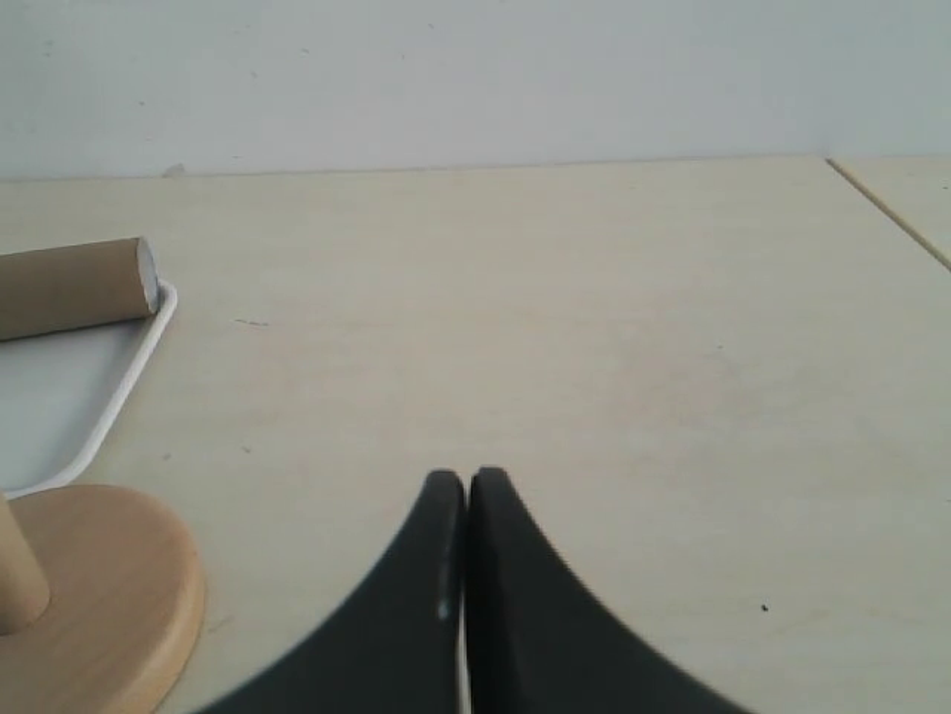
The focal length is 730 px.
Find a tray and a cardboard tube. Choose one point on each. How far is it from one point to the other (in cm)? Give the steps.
Tray: pixel (67, 383), depth ≈ 41.6 cm
Cardboard tube: pixel (94, 283), depth ≈ 43.7 cm
Gap across the image ≈ 5.7 cm
Depth gap = 43.7 − 41.6 = 2.1 cm
Total distance = √(gap across the image² + depth gap²) = √(5.7² + 2.1²) = 6.1 cm
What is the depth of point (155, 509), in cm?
31.7
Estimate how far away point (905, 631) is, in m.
0.28
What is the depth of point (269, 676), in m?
0.06
